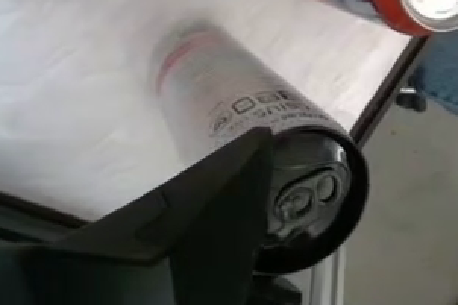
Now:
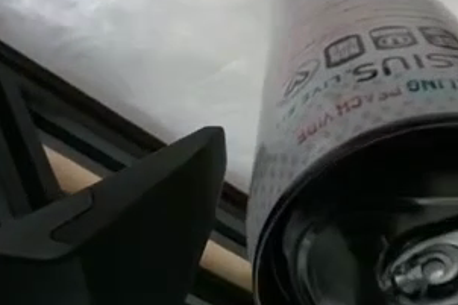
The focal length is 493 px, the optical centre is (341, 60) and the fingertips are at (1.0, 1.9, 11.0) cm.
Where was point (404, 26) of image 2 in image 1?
[270, 91]
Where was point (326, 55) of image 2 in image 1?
[234, 108]
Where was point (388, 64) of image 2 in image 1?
[270, 109]
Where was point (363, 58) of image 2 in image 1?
[256, 107]
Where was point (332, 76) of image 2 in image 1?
[243, 117]
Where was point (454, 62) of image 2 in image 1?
[298, 106]
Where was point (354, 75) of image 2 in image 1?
[254, 115]
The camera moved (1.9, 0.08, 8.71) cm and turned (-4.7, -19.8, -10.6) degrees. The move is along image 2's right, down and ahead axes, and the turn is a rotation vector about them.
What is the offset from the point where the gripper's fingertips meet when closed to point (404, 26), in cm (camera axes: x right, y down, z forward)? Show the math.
Same point in image 1: (270, 91)
Lens distortion: too large to triangulate
Depth ≈ 10.6 cm
Right of the camera = (x - centre x) * depth / focal length = (404 - 341) * 10.6 / 493 = 1.4 cm
Down from the camera = (y - centre y) * depth / focal length = (26 - 60) * 10.6 / 493 = -0.7 cm
From the fingertips = (right, down, depth) - fingertips = (1.4, -0.7, 10.6) - (1.0, 1.9, 11.0) = (0.4, -2.6, -0.4) cm
Is that point where the fingertips would close? no
